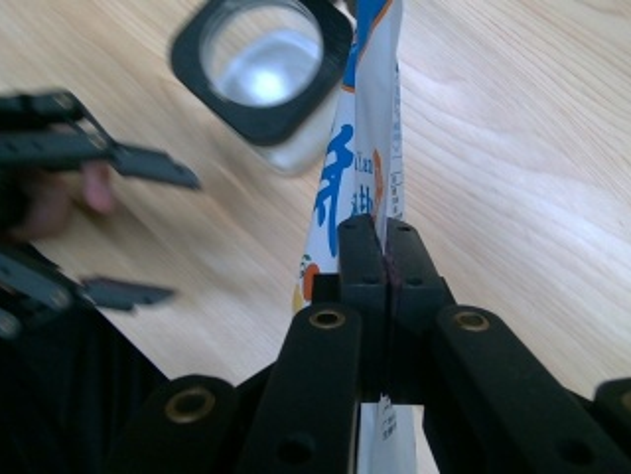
front-most of the surface at (121, 283), the surface at (448, 160): the surface at (121, 283)
front-most of the surface at (253, 139), the surface at (545, 157): the surface at (253, 139)
front-most of the surface at (318, 32), the surface at (491, 119): the surface at (318, 32)
the surface at (91, 220) depth estimate: 29.2 cm
real distance the surface at (491, 119) to the surface at (91, 220): 26.9 cm
